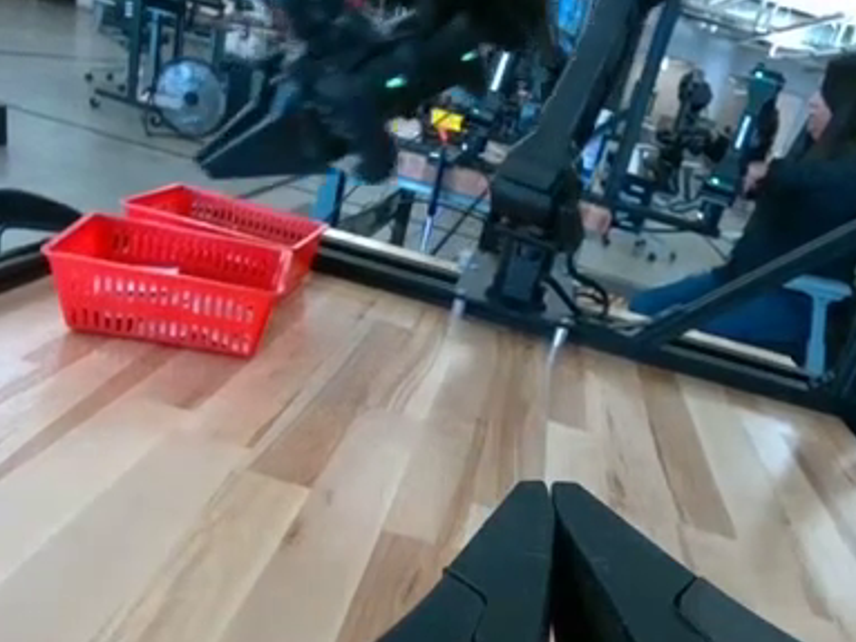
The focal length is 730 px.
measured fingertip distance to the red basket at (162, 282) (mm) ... 446
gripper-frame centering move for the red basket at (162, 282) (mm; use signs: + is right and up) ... (-231, -35)
